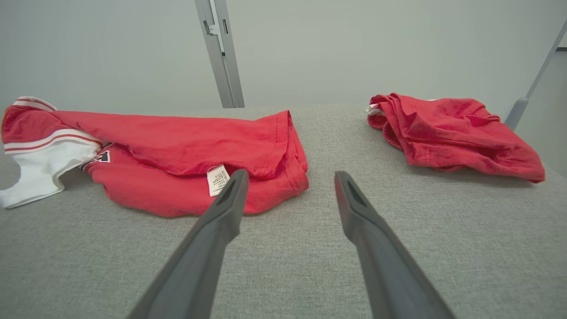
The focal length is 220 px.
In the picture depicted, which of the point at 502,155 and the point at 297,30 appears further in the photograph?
the point at 297,30

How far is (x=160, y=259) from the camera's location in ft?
0.592

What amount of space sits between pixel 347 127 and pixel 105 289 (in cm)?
32.7

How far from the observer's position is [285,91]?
712 millimetres

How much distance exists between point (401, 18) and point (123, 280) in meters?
0.772

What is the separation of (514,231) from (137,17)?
0.863 metres

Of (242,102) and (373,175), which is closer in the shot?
(373,175)

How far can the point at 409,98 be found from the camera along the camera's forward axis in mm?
260

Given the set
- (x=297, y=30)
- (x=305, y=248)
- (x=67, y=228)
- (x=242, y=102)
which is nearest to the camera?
(x=305, y=248)

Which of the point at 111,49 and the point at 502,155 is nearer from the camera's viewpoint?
the point at 502,155

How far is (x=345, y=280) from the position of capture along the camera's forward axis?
16.1 cm

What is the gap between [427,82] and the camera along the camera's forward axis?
681 millimetres

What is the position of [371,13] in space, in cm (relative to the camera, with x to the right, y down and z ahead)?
(23.4, -39.0, 57.7)

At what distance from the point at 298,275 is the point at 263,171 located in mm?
103

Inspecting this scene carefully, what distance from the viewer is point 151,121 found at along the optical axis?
0.998 feet

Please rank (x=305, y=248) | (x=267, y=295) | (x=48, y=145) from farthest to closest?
(x=48, y=145) > (x=305, y=248) > (x=267, y=295)

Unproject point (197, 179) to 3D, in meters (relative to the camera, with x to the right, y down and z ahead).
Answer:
(-0.096, 0.023, 0.242)

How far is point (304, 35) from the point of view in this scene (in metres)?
0.614

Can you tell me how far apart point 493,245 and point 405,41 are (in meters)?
0.622

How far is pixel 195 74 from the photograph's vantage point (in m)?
0.683

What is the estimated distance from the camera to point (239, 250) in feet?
0.600

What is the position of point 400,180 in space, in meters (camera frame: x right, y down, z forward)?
(0.124, 0.024, 0.234)

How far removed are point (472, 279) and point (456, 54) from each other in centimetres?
72.1
